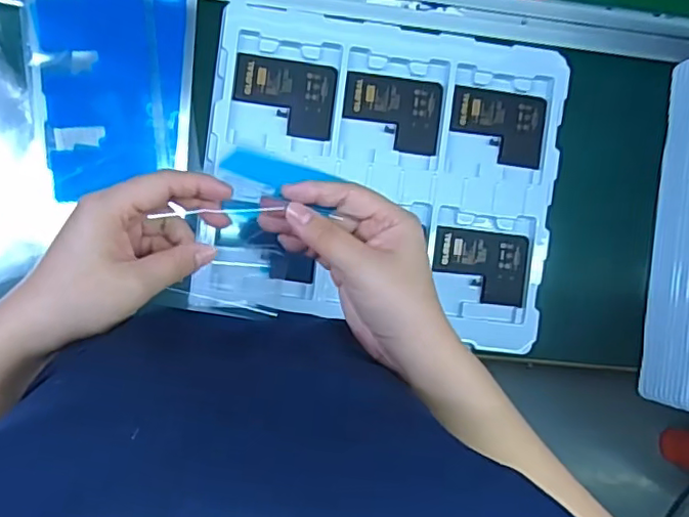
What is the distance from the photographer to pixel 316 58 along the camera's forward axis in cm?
54.7

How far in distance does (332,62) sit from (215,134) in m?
0.124

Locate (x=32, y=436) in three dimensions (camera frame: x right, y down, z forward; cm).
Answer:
(-10.8, 6.2, 19.4)

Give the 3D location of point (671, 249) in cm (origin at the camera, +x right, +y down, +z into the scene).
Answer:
(29.7, -0.8, 60.1)

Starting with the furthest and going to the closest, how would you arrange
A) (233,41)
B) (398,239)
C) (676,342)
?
1. (676,342)
2. (233,41)
3. (398,239)

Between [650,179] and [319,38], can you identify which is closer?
[319,38]

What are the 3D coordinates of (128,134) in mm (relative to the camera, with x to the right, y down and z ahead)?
(-180, -103, 486)

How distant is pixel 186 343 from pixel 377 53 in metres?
0.365

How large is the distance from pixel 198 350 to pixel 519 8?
1.588ft

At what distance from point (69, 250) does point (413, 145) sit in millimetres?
348

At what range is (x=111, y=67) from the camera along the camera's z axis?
0.483 meters

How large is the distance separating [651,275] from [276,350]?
448mm

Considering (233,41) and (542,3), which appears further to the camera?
(542,3)

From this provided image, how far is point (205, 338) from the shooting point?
0.302 meters

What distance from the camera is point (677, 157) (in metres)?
0.608

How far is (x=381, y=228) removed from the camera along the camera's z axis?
0.375m

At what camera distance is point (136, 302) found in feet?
1.051

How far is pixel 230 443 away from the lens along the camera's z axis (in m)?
0.203

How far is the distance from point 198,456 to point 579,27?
1.885ft

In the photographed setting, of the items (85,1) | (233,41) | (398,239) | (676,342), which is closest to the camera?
(398,239)

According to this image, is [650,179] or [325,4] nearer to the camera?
[325,4]

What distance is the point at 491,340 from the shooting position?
58.1 cm

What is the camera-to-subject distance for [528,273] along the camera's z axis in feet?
1.939
